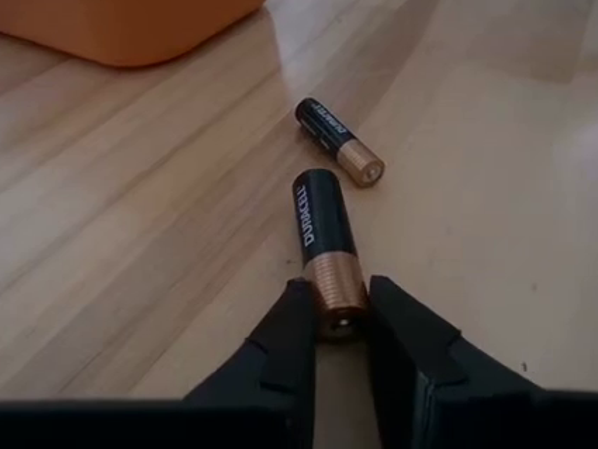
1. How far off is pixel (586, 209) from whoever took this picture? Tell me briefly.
Roughly 13.8cm.
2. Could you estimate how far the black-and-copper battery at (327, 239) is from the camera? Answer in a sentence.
It's roughly 11.3cm from the lens.
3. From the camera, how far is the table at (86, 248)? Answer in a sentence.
It's roughly 12.8cm from the lens.
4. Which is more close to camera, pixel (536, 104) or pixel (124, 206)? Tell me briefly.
pixel (124, 206)
